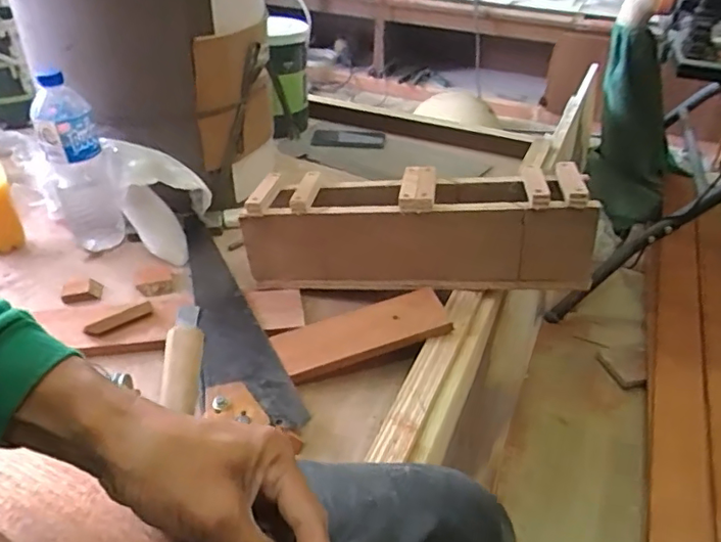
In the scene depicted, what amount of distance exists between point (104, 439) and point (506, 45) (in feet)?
6.847

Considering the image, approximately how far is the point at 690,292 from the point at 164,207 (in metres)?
1.059

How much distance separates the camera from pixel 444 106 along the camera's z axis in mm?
2175

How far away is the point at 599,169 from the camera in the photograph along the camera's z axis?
59.29 inches

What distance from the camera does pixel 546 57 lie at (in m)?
2.032

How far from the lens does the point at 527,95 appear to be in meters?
2.228

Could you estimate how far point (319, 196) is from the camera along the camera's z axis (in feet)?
2.570

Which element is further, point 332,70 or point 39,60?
point 332,70

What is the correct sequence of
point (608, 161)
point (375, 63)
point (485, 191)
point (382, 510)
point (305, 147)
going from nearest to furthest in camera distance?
point (382, 510) → point (485, 191) → point (305, 147) → point (608, 161) → point (375, 63)

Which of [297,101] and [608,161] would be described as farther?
[608,161]

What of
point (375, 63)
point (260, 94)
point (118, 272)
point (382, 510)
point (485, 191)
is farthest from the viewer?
point (375, 63)

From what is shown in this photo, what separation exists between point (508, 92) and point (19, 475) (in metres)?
2.205

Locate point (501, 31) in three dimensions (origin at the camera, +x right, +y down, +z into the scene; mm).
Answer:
(495, -838, 2019)

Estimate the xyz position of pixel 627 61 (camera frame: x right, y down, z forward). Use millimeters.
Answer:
(630, -493, 1361)

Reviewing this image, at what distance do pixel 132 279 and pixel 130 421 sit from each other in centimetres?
54.5

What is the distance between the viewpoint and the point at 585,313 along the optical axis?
133.8cm

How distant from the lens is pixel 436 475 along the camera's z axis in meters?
0.437

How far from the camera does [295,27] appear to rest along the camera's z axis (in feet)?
3.984

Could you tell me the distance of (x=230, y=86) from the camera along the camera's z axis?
2.880ft

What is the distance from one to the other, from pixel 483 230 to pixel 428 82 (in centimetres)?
184.5

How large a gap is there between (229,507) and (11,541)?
161 millimetres

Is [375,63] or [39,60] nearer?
[39,60]

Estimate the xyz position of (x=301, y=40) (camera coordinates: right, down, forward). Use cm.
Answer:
(-11.6, -45.4, 113.8)
